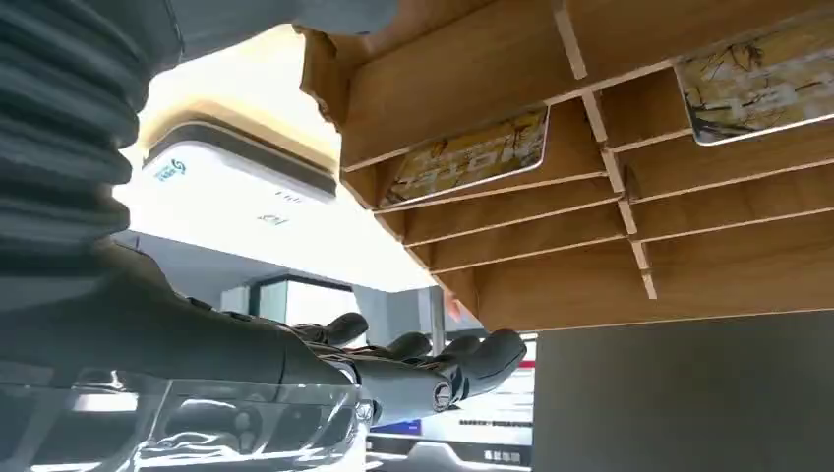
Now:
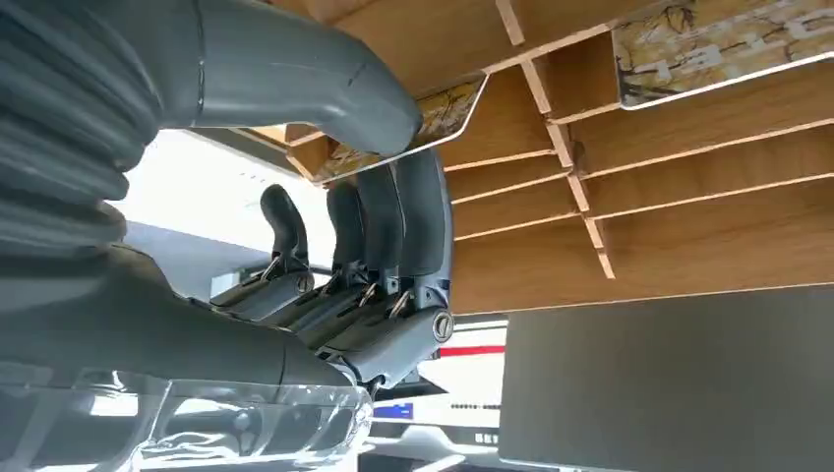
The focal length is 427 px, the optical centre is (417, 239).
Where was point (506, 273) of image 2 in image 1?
[546, 293]
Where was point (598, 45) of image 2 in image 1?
[653, 80]
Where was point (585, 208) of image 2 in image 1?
[633, 231]
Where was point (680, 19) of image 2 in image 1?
[746, 57]
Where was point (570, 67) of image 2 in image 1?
[625, 97]
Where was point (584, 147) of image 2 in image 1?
[634, 172]
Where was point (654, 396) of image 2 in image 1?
[694, 418]
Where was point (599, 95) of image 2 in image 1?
[656, 126]
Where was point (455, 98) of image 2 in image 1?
[521, 128]
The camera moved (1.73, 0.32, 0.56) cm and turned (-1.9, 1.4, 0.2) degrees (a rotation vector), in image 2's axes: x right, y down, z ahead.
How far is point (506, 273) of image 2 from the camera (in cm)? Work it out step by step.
Same point in image 1: (546, 293)
Lens distortion: small
Corrected for the turn = (546, 293) rotated by (1.9, -1.4, -0.2) degrees = (534, 278)
Disparity in x = 534 - 506 = 28 px
Pixels from centre = 534 - 417 = 117 px
Depth = (focal length * move right - pixels from centre * move ahead) / disparity = (427 * 1.73 - 117 * 0.56) / 28 = (738.71 - 65.52) / 28 = 673.19 / 28 = 24.0 cm
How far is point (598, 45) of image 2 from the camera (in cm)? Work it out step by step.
Same point in image 1: (653, 80)
Lens distortion: small
Corrected for the turn = (653, 80) rotated by (1.9, -1.4, -0.2) degrees = (642, 65)
Disparity in x = 642 - 598 = 44 px
Pixels from centre = 642 - 417 = 225 px
Depth = (focal length * move right - pixels from centre * move ahead) / disparity = (427 * 1.73 - 225 * 0.56) / 44 = (738.71 - 126) / 44 = 612.71 / 44 = 13.9 cm
